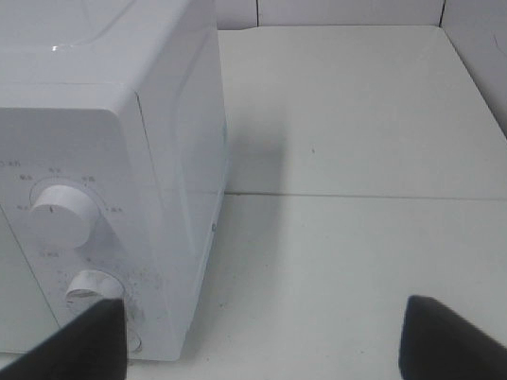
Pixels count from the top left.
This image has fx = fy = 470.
**Question:** Vertically, in the gripper's view, how far is the microwave oven @ (94, 129) from the jaws' center line? Say it as you would aloud.
**Answer:** two centimetres up

**Question:** In this wrist-cam shot, is the microwave oven @ (94, 129) on the left or the right side of the fingers?
**Answer:** left

**Question:** Can you see if the round button @ (64, 215) is left of the fingertips?
**Answer:** yes

**Question:** Would the microwave oven @ (94, 129) remain out ahead of the end effector after it moves 8 centimetres forward?
**Answer:** yes

